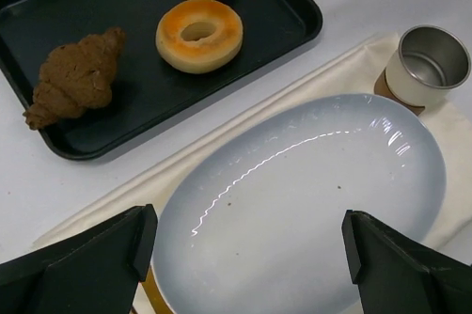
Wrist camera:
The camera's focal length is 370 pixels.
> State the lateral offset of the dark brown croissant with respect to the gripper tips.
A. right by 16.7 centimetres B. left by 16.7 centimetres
B
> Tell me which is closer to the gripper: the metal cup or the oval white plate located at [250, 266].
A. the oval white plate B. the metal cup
A
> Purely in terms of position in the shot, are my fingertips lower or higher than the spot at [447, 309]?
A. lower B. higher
B
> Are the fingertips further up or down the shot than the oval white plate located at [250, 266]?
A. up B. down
A
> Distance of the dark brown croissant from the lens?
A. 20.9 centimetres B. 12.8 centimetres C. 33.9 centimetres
C
